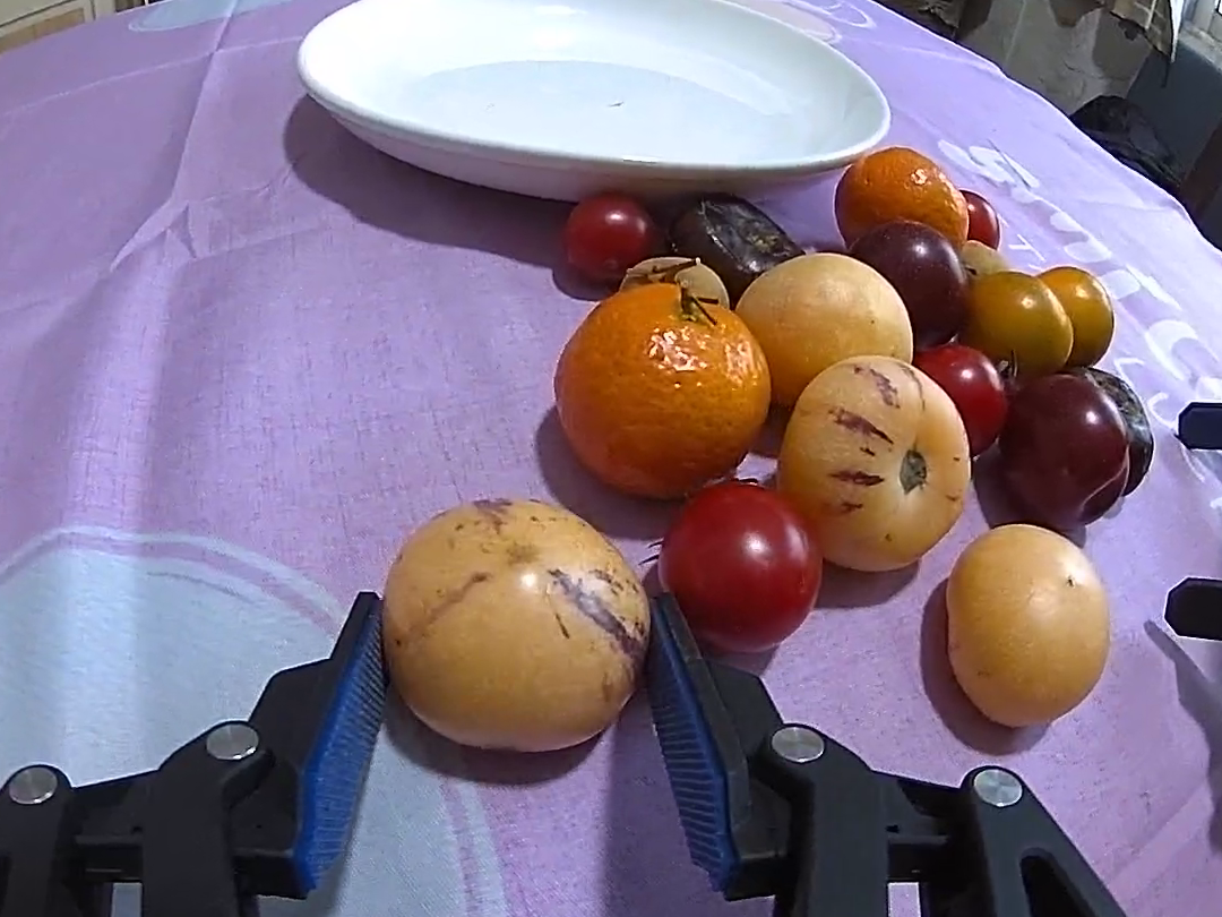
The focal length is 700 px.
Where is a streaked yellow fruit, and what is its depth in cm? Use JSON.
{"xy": [515, 626], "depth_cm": 9.8}
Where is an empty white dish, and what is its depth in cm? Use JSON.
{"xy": [594, 84], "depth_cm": 29.8}
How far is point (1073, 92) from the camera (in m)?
1.099
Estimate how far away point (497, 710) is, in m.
0.098
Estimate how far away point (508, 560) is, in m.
0.102
